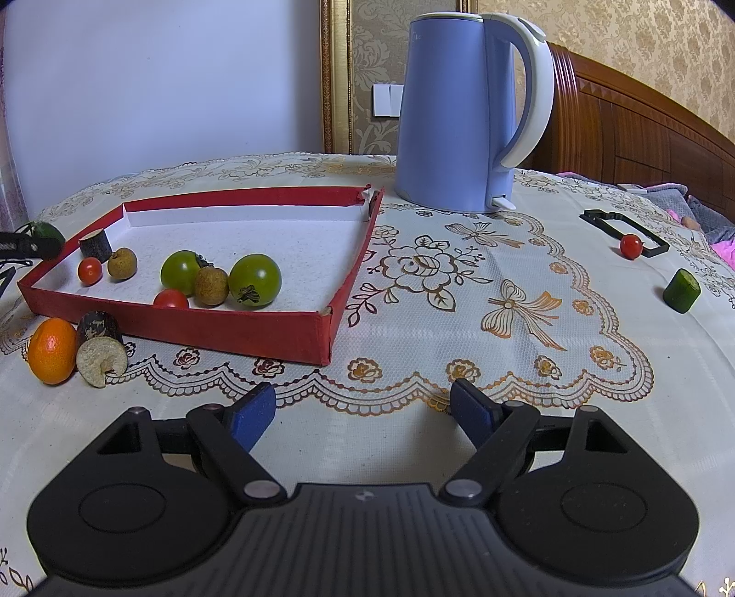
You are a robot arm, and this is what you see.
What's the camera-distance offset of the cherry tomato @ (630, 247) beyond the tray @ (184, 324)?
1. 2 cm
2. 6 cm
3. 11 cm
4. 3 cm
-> 3. 11 cm
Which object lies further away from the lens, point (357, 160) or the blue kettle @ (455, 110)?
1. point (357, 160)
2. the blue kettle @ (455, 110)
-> 1. point (357, 160)
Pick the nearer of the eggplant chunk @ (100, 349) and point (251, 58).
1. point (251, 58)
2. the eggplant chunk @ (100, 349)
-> 2. the eggplant chunk @ (100, 349)
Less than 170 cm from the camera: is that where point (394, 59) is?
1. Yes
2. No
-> 1. Yes
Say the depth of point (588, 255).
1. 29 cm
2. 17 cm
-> 1. 29 cm
